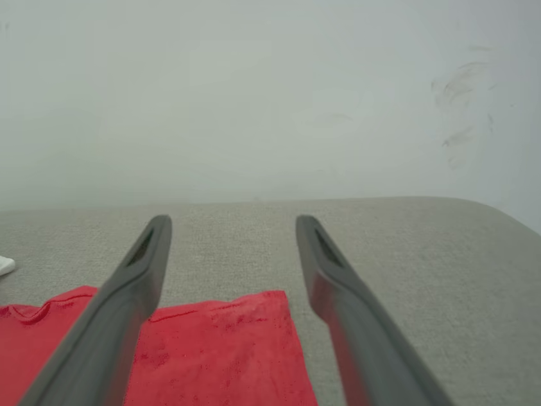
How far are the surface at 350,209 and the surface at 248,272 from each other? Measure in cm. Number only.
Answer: 17.7
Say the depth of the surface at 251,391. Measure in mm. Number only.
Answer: 191
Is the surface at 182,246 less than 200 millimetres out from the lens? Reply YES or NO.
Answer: NO
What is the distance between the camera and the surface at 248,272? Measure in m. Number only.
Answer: 0.288
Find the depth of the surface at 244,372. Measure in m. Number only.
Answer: 0.200
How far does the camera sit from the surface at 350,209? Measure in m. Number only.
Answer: 0.408
